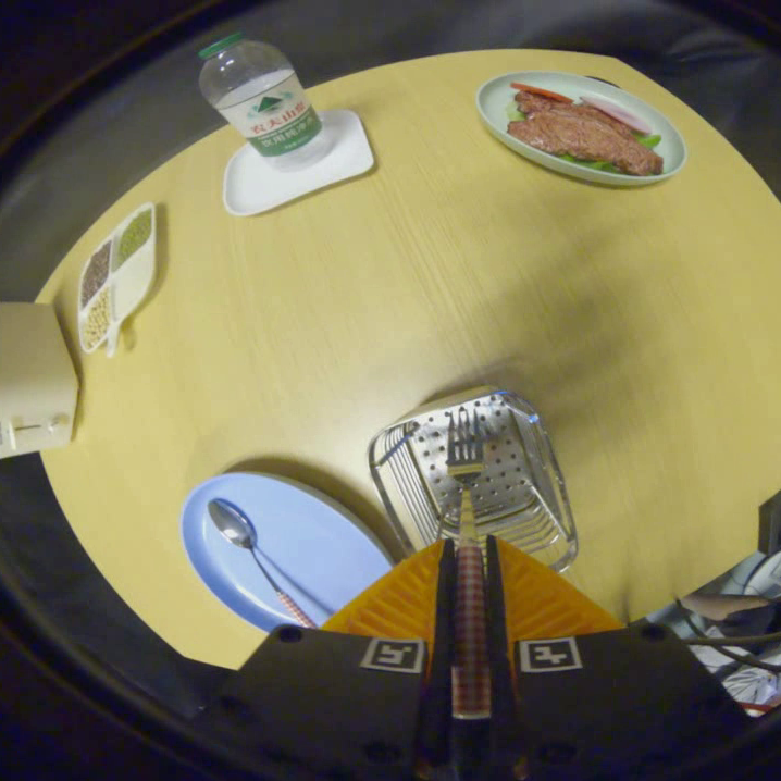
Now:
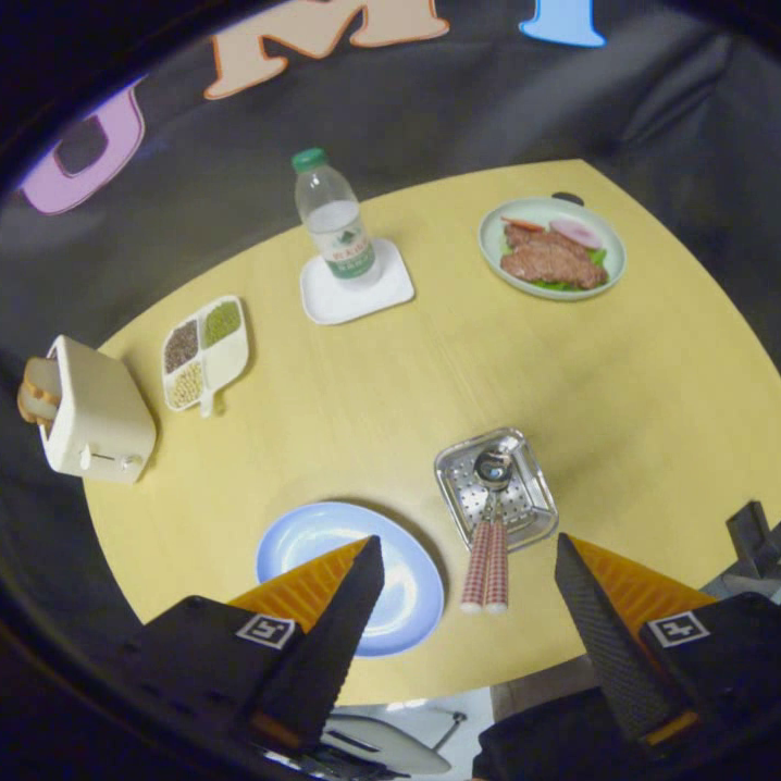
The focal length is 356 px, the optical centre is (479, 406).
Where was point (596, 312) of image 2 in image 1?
[645, 207]
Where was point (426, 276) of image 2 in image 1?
[394, 142]
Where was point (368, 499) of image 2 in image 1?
[298, 462]
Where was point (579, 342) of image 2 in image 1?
[616, 241]
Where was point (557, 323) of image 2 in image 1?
[586, 212]
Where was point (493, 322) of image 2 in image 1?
[491, 202]
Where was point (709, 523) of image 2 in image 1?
[743, 506]
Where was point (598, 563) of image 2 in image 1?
on the gripper
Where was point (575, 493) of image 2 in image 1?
[592, 462]
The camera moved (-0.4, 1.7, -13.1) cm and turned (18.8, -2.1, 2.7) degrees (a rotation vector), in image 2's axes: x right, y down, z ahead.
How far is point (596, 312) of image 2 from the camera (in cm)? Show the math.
Same point in image 1: (645, 207)
Lens distortion: too large to triangulate
Estimated depth ≈ 41.8 cm
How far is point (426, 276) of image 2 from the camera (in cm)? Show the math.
Same point in image 1: (394, 142)
Lens distortion: too large to triangulate
Estimated depth ≈ 43.0 cm
